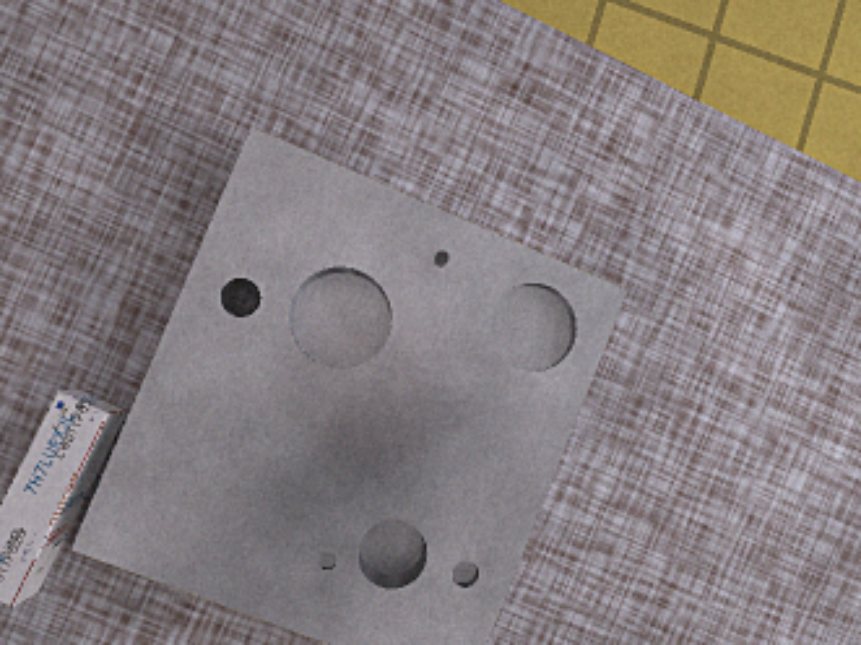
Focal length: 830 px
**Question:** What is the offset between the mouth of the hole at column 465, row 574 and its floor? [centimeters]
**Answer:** 0.8

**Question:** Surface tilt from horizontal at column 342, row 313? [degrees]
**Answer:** 0

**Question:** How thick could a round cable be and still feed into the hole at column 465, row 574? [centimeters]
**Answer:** 1.2

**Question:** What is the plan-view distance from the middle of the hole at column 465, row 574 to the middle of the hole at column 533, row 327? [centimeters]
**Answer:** 11.3

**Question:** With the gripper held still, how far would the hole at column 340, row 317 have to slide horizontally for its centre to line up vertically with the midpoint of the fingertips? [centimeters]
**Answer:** 4.8

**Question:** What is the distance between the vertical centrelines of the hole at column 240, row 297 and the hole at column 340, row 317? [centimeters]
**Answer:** 4.3

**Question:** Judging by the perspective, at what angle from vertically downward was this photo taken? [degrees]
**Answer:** 6

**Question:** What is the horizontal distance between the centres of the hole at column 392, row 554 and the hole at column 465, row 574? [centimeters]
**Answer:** 3.3

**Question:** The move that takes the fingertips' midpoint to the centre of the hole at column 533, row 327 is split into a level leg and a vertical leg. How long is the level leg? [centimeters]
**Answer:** 7.6

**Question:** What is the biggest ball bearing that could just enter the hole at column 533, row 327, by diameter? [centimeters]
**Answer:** 4.0

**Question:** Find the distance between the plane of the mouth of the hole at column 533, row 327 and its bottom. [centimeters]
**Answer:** 0.9

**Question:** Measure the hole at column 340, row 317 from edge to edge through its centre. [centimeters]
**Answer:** 4.4

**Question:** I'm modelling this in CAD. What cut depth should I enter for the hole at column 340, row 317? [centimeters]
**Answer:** 1.8

